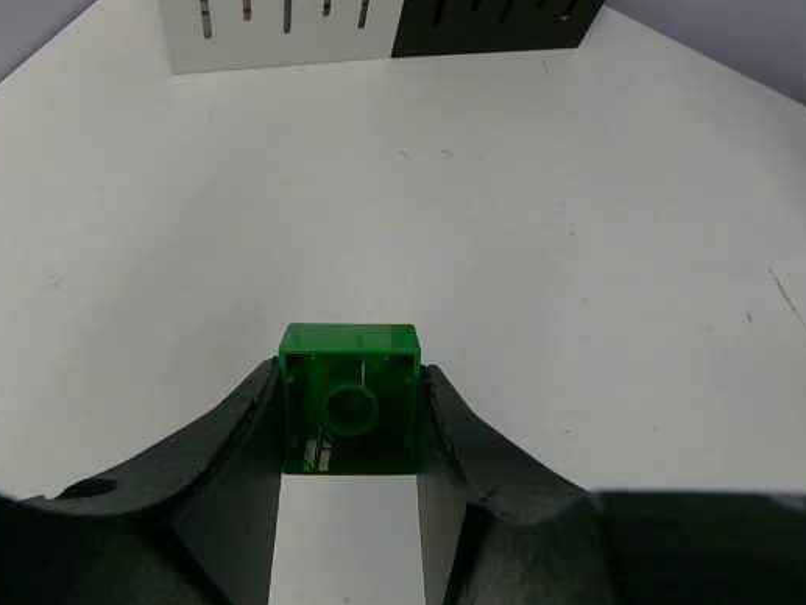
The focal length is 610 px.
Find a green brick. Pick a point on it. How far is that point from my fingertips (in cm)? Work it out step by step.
Where the fingertips would meet: pixel (352, 374), depth ≈ 14.9 cm
Green brick: pixel (349, 375), depth ≈ 13.6 cm
Ahead = object depth - fingertip depth = 13.6 - 14.9 = -1.3 cm
Right of the fingertips ≈ 0.0 cm
Down from the fingertips ≈ -0.1 cm
Total distance = sqrt(ahead^2 + right^2 + down^2) = sqrt((-1.3)^2 + 0.0^2 + (-0.1)^2) = 1.3 cm
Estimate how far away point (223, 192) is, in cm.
45.9
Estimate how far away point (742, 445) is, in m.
0.44
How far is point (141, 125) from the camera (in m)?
0.47
